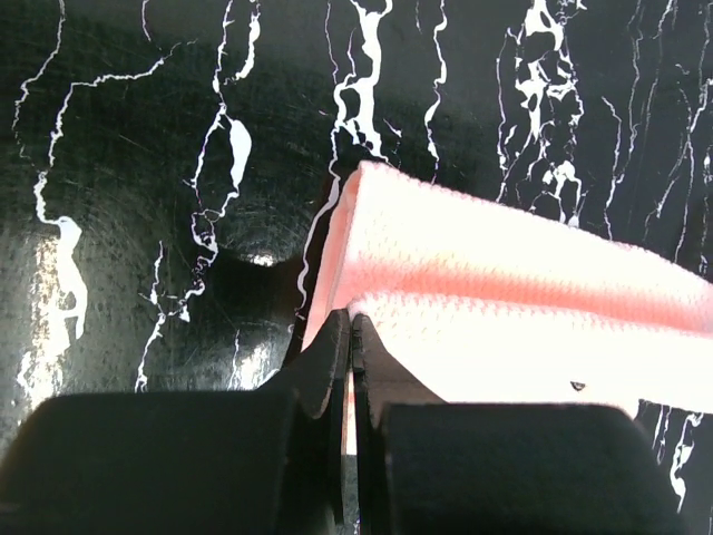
Prompt: What's the camera's distance to the surface at x=160, y=169?
Response: 16.7 cm

Prompt: Is it the case that the surface at x=652, y=143 lies farther from the camera than the surface at x=59, y=275?
Response: Yes

Prompt: How far does the surface at x=91, y=163 lie from the point of view of this shot?
Response: 15.7 cm

Prompt: closest to cam between the surface at x=682, y=164 and the surface at x=3, y=417?
Response: The surface at x=3, y=417

Prompt: I'm checking: the surface at x=199, y=138 further than 8.8 cm from the camera?
Response: Yes

